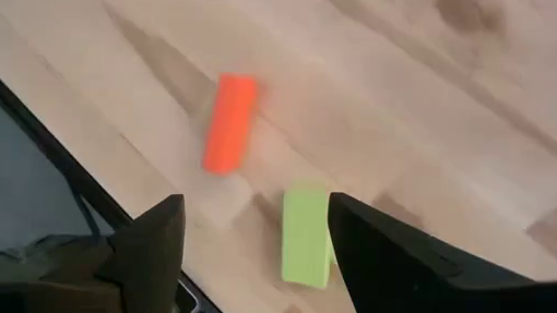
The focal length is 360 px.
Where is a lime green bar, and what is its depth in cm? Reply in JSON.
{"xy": [305, 236], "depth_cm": 22.1}
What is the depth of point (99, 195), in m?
0.303
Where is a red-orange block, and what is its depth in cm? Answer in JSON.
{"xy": [229, 122], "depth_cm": 21.6}
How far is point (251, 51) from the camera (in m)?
0.232
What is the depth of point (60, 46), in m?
0.297
